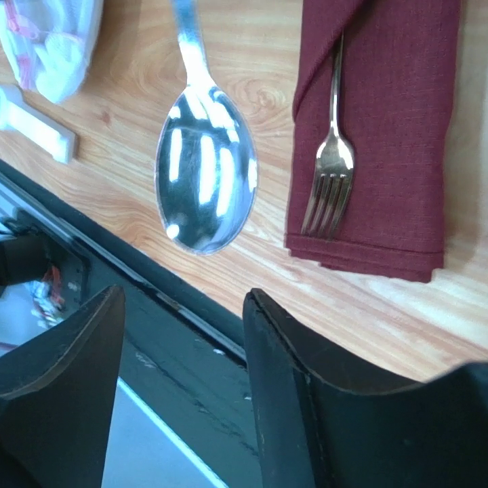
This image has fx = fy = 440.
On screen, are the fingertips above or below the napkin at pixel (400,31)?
Below.
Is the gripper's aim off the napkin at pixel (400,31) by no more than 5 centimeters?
No.
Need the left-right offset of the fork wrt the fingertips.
8.8 centimeters to the right.
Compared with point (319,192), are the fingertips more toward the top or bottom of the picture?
Bottom.
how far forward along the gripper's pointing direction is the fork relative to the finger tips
Approx. 11.6 centimeters.
